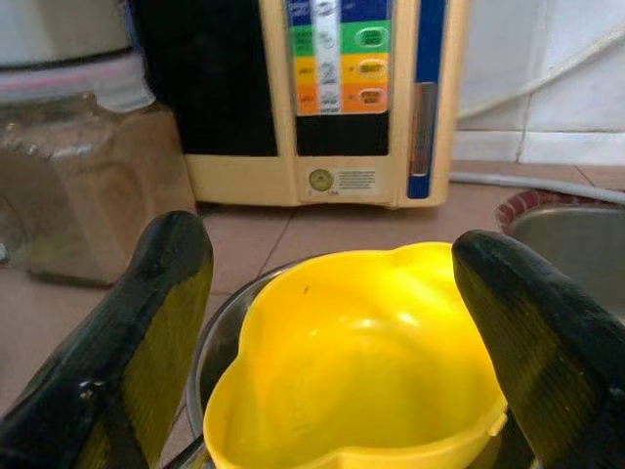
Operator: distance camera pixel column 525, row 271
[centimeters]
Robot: 8 cm or so.
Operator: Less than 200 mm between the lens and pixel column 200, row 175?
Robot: No
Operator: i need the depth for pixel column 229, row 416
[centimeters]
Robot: I'd estimate 14 cm.
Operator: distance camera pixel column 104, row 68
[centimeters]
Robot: Approximately 24 cm.
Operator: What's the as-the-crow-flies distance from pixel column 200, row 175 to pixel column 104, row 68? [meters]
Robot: I'd say 0.11 m.
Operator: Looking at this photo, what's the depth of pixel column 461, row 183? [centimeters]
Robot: The camera is 39 cm from pixel column 461, row 183.
